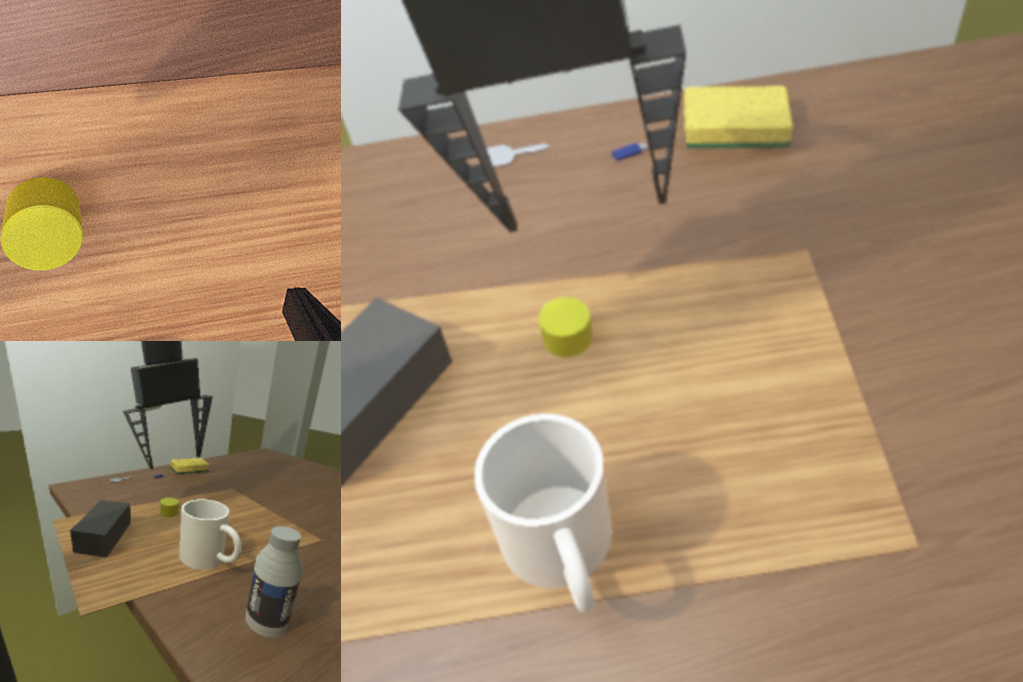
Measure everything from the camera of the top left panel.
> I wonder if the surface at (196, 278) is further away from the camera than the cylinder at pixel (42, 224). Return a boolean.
true
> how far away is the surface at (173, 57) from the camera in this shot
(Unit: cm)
20.0 cm
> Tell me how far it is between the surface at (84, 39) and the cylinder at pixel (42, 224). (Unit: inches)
3.4 in
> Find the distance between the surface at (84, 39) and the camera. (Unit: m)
0.185 m
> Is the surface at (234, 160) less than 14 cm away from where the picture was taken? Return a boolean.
false
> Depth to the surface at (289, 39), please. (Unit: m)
0.211 m
